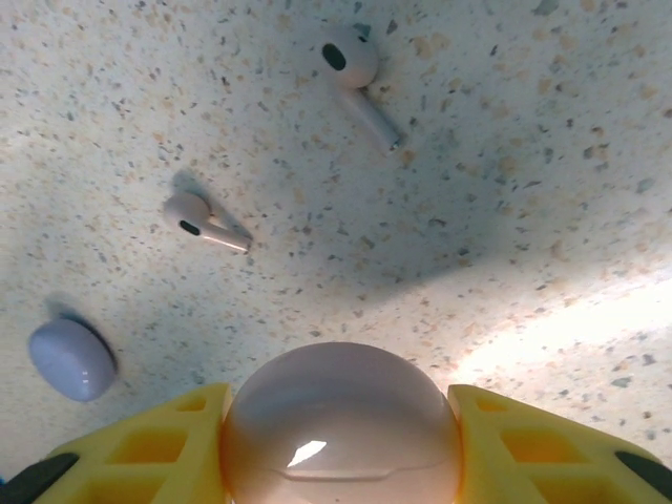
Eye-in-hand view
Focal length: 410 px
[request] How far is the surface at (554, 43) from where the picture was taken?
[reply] Roughly 3.3in.
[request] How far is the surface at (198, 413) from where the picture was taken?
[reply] Roughly 3.0in.
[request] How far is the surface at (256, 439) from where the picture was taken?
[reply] Roughly 2.9in.
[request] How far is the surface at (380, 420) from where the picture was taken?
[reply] Roughly 2.9in.
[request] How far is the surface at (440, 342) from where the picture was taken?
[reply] Roughly 5.1in.
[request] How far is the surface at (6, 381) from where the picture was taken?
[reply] Roughly 12.5in.
